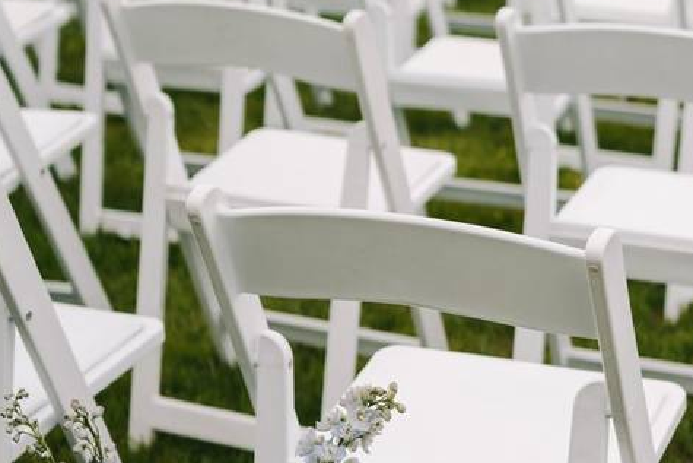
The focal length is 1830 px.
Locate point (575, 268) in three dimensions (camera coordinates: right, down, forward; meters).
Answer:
(0.29, 0.05, 2.28)

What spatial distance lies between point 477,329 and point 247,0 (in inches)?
48.5

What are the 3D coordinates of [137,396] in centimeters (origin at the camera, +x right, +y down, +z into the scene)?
(-46, 36, 402)

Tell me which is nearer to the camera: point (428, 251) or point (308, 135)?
point (428, 251)

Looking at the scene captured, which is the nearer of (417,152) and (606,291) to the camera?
(606,291)

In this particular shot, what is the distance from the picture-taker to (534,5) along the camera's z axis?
607 cm

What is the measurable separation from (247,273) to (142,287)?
1471mm

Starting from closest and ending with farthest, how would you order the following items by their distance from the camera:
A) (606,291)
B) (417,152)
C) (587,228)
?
(606,291)
(587,228)
(417,152)

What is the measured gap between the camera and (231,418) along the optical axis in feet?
12.9

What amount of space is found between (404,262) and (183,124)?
397 centimetres

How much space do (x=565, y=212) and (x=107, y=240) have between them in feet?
5.79

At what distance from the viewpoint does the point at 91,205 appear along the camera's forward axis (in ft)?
16.9

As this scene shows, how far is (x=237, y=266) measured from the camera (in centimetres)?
254

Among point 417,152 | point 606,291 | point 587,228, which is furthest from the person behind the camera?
point 417,152

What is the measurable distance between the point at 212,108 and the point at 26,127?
2.39 m

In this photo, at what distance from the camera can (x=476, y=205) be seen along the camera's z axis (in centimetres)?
555

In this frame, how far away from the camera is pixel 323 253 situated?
2.45m

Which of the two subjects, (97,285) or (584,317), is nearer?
(584,317)

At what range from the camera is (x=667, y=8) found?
5852mm

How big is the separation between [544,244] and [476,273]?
4.6 inches

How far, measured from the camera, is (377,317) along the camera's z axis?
476cm

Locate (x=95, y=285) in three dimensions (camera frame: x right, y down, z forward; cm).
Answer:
(-54, 12, 395)

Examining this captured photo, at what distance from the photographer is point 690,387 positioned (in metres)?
3.99
